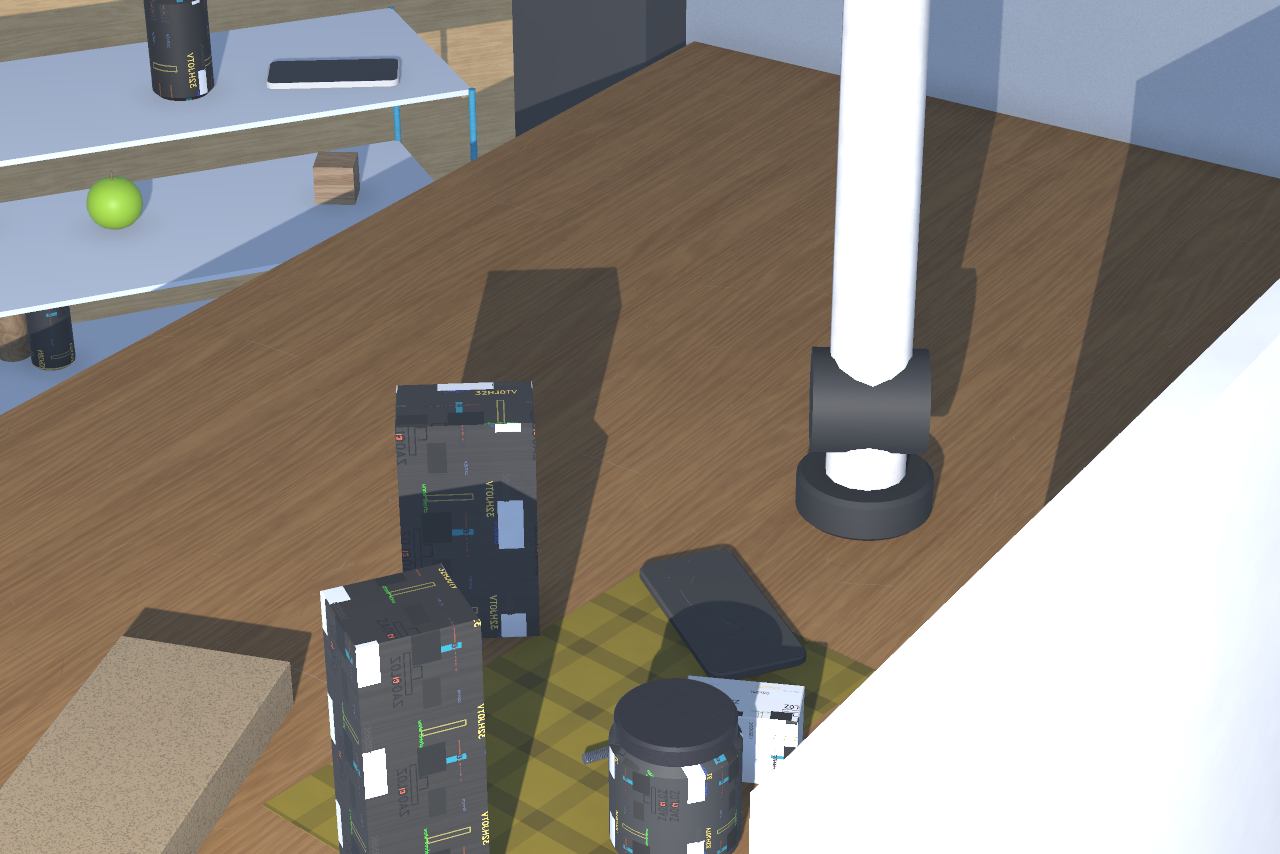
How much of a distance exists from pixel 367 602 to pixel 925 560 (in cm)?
59.2

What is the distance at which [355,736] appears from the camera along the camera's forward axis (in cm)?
147.6

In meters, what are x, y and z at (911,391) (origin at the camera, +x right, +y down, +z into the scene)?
(0.208, -0.027, 1.906)

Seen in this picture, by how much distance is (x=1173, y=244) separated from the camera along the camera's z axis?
243.0cm

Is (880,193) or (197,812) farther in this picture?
(880,193)

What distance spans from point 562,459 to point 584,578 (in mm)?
184

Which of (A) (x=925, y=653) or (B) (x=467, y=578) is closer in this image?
(A) (x=925, y=653)

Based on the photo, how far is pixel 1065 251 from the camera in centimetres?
241.6

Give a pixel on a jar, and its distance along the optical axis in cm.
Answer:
(675, 770), 155.1 cm

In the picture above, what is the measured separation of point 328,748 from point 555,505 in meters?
0.357

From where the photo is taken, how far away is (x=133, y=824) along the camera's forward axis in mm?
1580

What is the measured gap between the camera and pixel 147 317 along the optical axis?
3146 millimetres

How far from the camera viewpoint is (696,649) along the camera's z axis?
5.918 ft

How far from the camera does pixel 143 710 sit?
1687 millimetres

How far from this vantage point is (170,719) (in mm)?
1678

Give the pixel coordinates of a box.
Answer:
[472,495]

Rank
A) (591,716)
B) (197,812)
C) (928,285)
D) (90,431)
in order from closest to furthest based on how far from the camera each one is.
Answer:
(197,812) → (591,716) → (90,431) → (928,285)

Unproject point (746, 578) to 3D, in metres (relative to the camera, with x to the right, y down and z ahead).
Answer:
(0.081, 0.115, 1.887)

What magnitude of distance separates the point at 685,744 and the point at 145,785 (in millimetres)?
358
